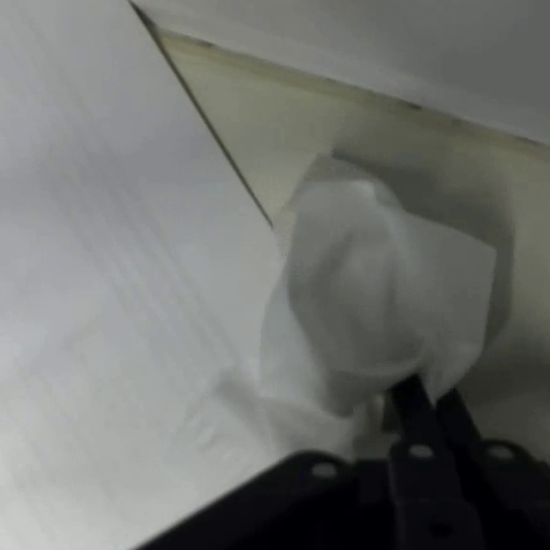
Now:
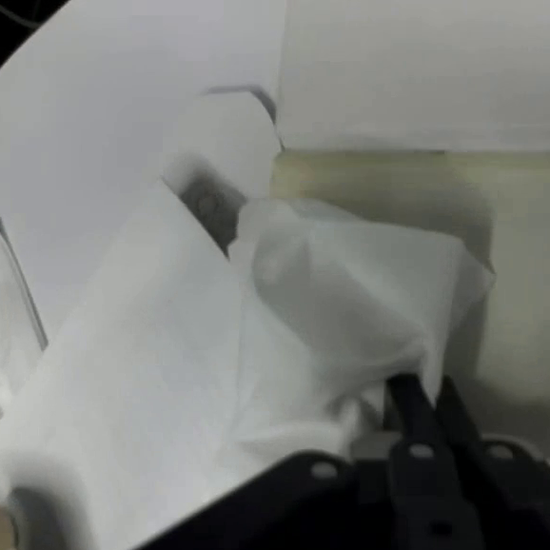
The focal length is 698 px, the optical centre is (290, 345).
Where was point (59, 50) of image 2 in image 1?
out of view
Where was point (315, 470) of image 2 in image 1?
on the gripper
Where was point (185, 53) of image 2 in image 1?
out of view
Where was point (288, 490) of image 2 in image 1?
on the gripper
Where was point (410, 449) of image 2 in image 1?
on the gripper
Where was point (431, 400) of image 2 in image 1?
on the gripper
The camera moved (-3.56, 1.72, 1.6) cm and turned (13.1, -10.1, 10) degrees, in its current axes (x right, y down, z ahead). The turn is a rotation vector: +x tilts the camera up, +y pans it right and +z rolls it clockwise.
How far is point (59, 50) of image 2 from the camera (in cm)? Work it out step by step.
Same point in image 1: out of view, so can't triangulate
Depth by eye ~ 27.2 cm
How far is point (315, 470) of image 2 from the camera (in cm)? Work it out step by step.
Same point in image 1: it moves with the camera, so can't triangulate
Depth by eye ~ 11.9 cm
